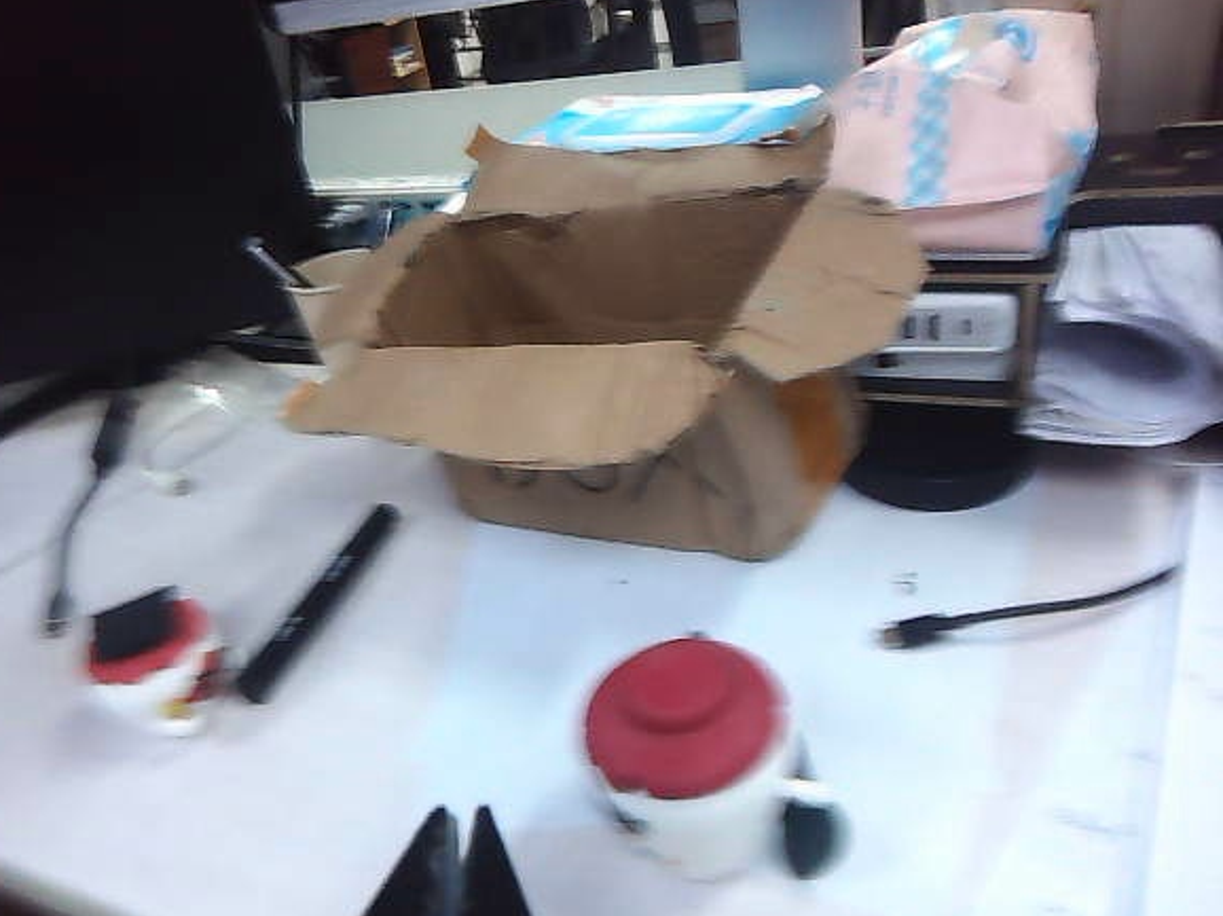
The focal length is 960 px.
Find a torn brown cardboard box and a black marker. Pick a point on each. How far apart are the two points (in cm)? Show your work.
Torn brown cardboard box: at (595, 267), depth: about 49.6 cm
Black marker: at (257, 682), depth: about 43.3 cm
Gap in the image plane: about 25.1 cm
Depth gap = 49.6 - 43.3 = 6.3 cm
Distance = sqrt(gap in the image plane^2 + depth gap^2) = sqrt(25.1^2 + 6.3^2) = 25.9 cm
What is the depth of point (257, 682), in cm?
43.3
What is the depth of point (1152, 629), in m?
0.387
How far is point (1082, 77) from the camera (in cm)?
50.3
